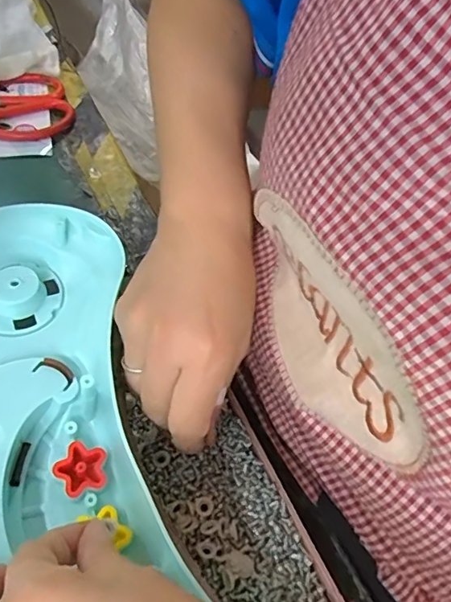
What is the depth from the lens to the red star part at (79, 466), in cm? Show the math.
Edge pixels: (76, 440), (76, 498)
Real size across the view ≈ 3.0 cm
Size in pixels = 498 - 440 = 58 px
Focal length ≈ 500 px
Distance from the camera = focal length × real size / size in pixels = 500 × 3.0 / 58 = 25.9 cm
